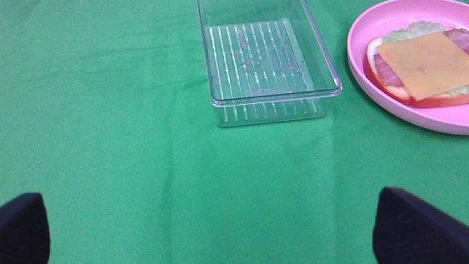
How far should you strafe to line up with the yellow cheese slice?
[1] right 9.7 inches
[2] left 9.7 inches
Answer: 1
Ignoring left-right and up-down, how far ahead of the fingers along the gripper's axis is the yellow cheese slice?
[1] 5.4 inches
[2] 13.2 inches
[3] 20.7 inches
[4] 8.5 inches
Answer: 2
